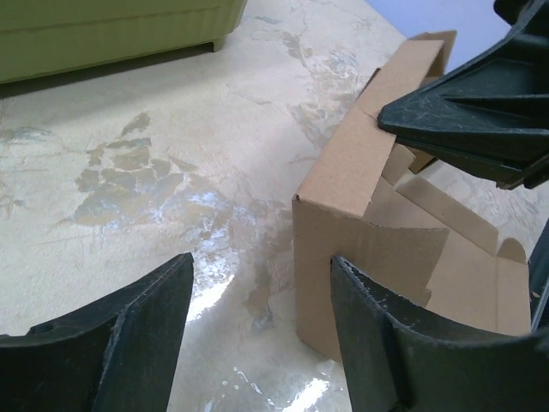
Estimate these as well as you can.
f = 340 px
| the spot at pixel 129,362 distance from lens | 8.4 cm |
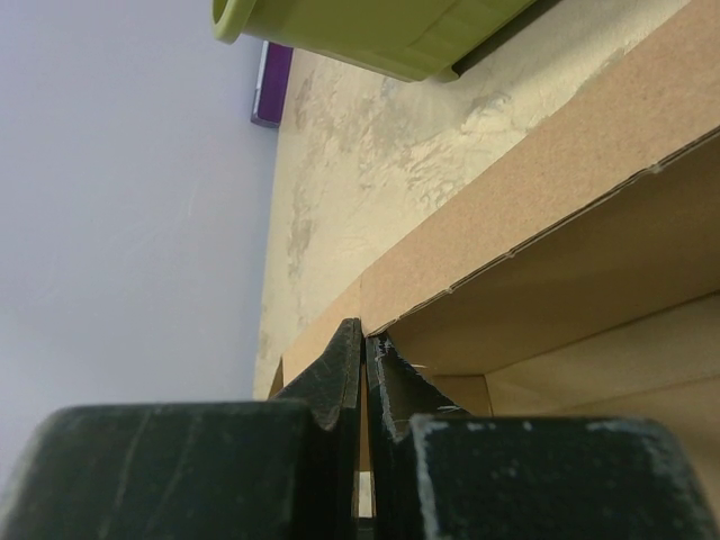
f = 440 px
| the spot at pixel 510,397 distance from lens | 25.1 cm |
